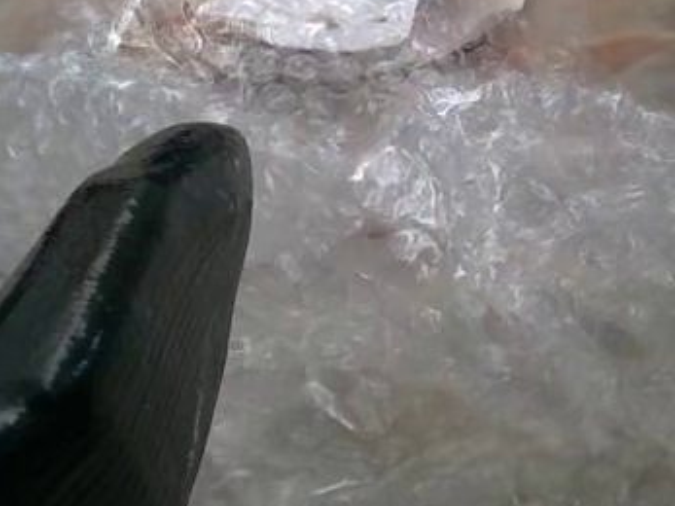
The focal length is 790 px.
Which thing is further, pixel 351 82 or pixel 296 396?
pixel 351 82

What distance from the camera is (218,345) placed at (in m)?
0.087

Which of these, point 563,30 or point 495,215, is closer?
point 495,215

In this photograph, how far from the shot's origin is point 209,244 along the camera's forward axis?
0.081 metres

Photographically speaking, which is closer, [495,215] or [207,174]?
[207,174]

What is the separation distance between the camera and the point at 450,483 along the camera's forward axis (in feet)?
0.409

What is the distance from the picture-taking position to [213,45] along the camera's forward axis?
0.237 metres

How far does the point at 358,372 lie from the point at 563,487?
0.127 feet

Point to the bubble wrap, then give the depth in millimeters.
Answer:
[471,265], 137 millimeters

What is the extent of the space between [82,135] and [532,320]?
3.74 inches

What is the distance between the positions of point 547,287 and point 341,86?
85 mm

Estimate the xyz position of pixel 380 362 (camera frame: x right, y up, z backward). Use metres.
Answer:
(0.008, -0.019, -0.137)

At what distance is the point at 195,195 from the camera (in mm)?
79

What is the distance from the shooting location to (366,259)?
0.477 feet

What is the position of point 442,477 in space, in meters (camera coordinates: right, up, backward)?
(0.017, -0.035, -0.126)

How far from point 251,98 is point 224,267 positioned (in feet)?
0.391

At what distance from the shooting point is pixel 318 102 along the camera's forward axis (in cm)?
19.3

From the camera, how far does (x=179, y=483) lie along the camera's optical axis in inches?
2.92
